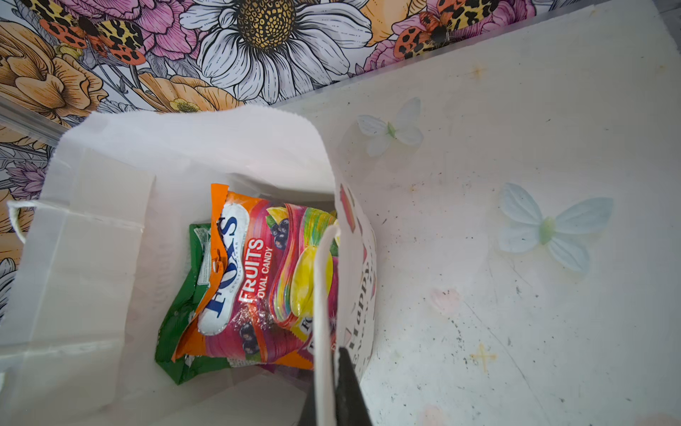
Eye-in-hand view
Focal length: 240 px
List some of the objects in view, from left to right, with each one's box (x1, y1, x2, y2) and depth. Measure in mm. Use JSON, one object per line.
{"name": "white paper bag", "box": [0, 106, 376, 425], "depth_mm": 158}
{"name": "green snack packet", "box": [155, 224, 231, 385], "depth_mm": 194}

